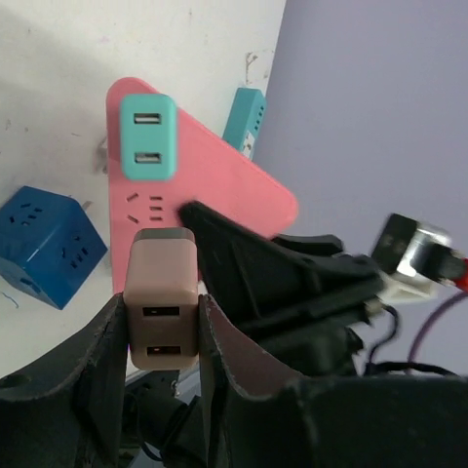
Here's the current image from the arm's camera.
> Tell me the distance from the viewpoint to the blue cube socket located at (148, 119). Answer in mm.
About 175 mm.
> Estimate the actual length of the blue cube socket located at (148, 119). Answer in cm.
About 3.9 cm.
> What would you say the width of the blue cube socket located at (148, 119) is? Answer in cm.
About 2.6 cm.
